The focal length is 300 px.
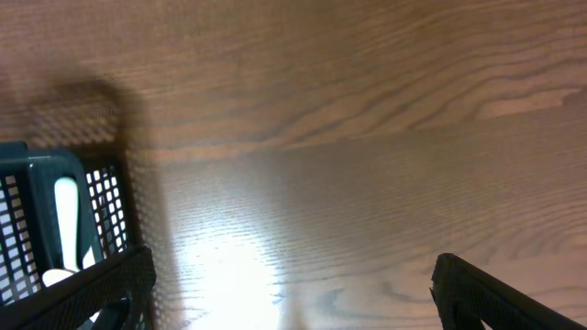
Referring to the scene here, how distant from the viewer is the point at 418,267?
36.3 cm

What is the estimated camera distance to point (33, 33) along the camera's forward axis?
0.31 meters

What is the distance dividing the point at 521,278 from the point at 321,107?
1.087 feet

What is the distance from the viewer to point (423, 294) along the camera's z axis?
14.56 inches

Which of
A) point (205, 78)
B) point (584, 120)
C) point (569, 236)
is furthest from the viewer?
point (569, 236)

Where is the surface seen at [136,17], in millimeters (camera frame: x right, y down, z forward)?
(-161, -152, 307)

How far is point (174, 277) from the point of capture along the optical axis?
14.01 inches

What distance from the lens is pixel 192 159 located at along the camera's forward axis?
1.094ft

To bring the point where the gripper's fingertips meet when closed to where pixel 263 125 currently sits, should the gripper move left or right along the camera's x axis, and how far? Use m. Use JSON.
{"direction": "left", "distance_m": 0.030}

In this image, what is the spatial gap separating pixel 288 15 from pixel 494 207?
0.33 metres

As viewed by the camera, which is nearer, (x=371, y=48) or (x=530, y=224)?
(x=371, y=48)

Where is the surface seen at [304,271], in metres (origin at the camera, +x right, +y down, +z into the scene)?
(0.017, 0.131, 0.360)

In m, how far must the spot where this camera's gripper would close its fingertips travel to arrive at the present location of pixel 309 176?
0.25

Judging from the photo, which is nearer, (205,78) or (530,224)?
(205,78)

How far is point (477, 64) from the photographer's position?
32.6 cm

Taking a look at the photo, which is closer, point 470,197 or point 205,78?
point 205,78

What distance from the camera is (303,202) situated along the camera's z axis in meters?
0.35

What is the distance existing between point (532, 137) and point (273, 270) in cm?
34.1

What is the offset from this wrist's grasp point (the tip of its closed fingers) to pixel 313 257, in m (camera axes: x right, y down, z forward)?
(0.027, 0.077, 0.262)

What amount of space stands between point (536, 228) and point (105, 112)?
1.709ft

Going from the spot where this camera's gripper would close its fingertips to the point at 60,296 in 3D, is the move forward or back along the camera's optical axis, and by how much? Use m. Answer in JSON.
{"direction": "back", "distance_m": 0.031}

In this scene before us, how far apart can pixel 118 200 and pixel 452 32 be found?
1.323 ft

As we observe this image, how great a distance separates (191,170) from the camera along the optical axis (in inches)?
13.19

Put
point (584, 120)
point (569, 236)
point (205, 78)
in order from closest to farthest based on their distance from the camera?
point (205, 78) < point (584, 120) < point (569, 236)

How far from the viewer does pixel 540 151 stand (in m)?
0.34

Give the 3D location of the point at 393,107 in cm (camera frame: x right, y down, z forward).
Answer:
(11.5, -6.2, 33.1)

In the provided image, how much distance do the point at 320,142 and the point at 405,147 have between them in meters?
0.10
